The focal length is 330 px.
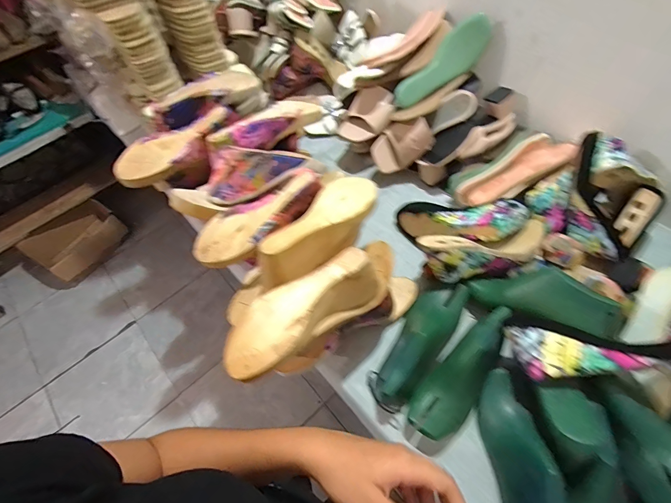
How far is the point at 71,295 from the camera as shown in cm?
162.1

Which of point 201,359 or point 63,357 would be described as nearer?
point 201,359

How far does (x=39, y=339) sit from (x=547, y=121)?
2109mm

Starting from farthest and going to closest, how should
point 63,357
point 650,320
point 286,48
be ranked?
point 63,357
point 286,48
point 650,320

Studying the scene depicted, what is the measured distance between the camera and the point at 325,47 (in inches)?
36.76

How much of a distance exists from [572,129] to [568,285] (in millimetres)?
400

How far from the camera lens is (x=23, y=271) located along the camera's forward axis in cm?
175.8

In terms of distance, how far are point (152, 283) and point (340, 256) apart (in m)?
1.494

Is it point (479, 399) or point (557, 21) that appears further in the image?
point (557, 21)

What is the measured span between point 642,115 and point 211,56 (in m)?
0.883

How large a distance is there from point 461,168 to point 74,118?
4.795 feet

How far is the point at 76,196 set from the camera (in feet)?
5.400

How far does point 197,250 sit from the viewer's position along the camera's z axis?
19.08 inches

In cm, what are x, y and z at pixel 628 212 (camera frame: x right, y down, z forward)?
(54.4, -7.2, 62.2)

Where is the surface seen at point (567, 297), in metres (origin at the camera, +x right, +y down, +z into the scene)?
(0.348, 0.070, 0.503)

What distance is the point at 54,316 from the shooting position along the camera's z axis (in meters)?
1.552

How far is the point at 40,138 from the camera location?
1.321 metres

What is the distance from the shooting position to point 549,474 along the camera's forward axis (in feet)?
1.378

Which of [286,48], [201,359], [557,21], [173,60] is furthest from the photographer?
[201,359]

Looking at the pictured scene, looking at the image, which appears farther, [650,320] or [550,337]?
[650,320]

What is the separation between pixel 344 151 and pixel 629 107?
591mm

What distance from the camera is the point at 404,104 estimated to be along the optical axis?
0.728 metres

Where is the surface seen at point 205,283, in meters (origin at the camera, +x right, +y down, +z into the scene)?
(-0.620, 0.152, 1.599)
